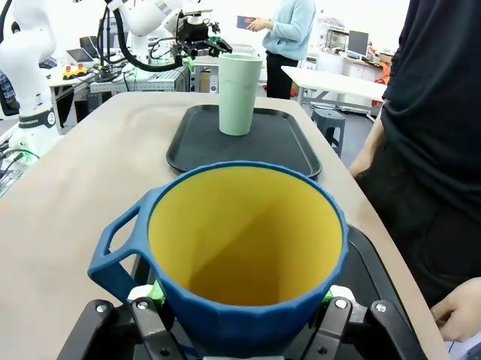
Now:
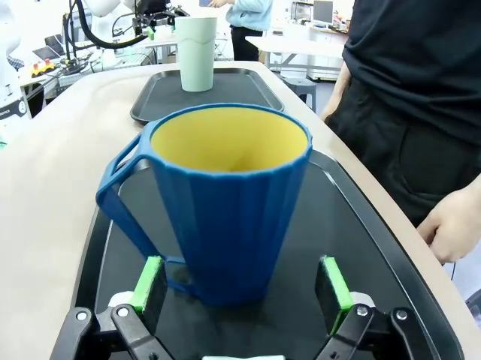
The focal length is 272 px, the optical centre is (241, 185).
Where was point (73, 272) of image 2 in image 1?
hidden
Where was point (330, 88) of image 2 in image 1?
[357, 121]
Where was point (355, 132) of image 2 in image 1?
[385, 202]
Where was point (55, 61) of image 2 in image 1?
[88, 64]
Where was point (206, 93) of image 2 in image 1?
[242, 137]
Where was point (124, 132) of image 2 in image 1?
[157, 177]
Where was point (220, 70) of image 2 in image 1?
[258, 109]
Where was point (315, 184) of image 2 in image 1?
[344, 266]
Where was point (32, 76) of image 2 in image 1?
[64, 78]
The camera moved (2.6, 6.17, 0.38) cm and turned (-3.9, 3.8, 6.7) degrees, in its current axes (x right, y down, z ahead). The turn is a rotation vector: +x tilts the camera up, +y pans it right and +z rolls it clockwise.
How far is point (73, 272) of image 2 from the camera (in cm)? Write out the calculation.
Match in image 1: hidden, so can't triangulate
Depth ≈ 19.4 cm
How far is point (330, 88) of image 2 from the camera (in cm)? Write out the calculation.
Match in image 1: (357, 121)
Lens distortion: too large to triangulate
Depth ≈ 367.1 cm
